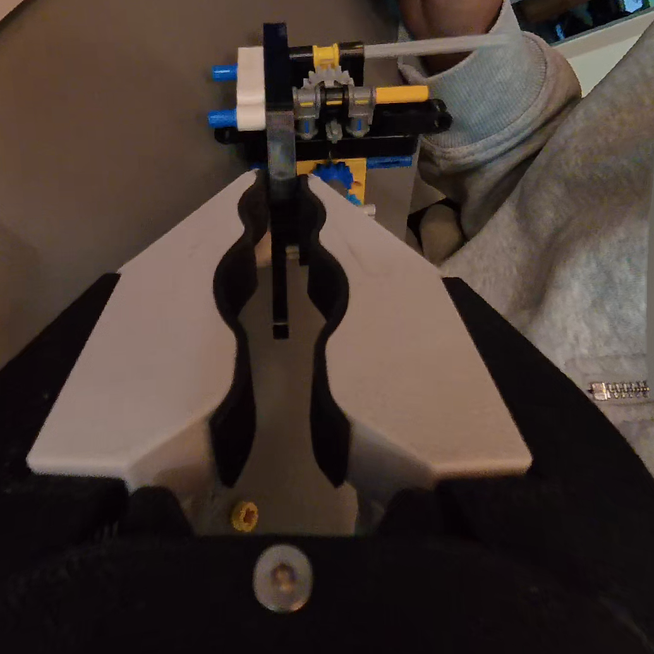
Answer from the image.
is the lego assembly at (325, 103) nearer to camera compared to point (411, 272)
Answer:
No
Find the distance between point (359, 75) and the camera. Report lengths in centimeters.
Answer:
The camera is separated from point (359, 75) by 16 cm.
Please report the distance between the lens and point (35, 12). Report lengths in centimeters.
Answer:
The camera sees point (35, 12) at a depth of 11 cm.
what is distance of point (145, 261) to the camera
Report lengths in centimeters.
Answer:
Seen from the camera, point (145, 261) lies at a depth of 10 cm.
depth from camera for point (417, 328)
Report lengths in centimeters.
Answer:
The camera is separated from point (417, 328) by 9 cm.
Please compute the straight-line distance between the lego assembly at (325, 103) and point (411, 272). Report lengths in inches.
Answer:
From the lego assembly at (325, 103) to point (411, 272) it is 3 in.
